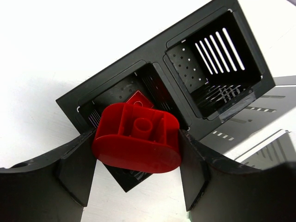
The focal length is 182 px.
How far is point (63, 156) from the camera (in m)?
0.086
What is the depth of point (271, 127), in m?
0.193
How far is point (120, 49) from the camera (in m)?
0.279
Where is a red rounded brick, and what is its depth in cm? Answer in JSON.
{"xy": [136, 138], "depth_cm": 11.4}
